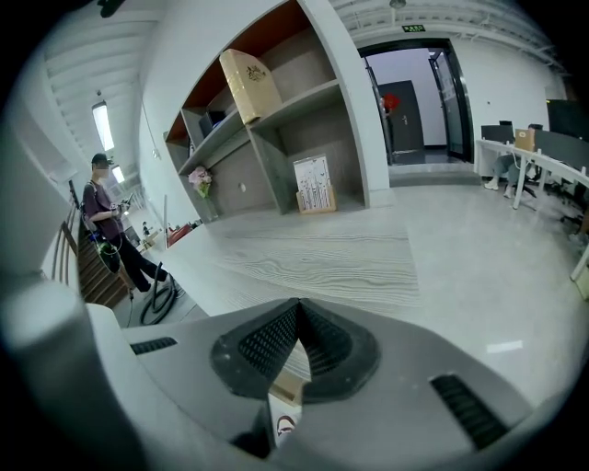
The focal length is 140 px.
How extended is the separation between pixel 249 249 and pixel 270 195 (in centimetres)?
34.2

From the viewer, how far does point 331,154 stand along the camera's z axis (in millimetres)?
382

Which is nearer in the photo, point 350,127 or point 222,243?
point 350,127

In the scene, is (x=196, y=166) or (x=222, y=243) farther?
(x=196, y=166)

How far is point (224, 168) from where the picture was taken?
0.612 m

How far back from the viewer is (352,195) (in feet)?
1.293

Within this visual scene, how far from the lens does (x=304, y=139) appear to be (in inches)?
15.39

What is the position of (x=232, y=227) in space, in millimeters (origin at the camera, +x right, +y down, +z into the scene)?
(-251, -14, 493)

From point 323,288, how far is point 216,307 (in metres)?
0.164

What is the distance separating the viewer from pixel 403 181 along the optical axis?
2.096 metres

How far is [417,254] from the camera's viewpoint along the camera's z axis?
151mm

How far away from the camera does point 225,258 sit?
30.6 cm

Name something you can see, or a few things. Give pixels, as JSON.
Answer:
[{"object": "person", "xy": [107, 230]}, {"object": "tan box", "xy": [249, 84]}]

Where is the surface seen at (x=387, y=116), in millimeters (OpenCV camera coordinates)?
(2529, -3274, 2859)

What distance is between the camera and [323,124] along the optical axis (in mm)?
342

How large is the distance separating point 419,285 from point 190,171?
988mm

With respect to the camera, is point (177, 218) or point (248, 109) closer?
point (248, 109)

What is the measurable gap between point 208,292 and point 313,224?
253 mm
